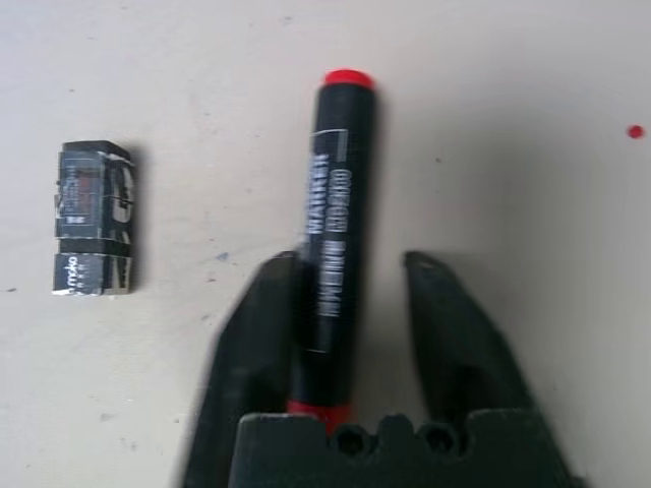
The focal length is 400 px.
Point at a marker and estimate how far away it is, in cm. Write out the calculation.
Position in the image: (340, 158)
Edge pixels: (302, 247), (363, 252)
Apparent span = √((363 - 302)² + (252 - 247)²) = 61 px
Actual span ≈ 1.8 cm
Depth = focal length · actual span / apparent span = 400 · 1.8 / 61 = 11.8 cm
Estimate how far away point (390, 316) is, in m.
0.120
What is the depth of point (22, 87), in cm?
13.4
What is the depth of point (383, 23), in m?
0.126
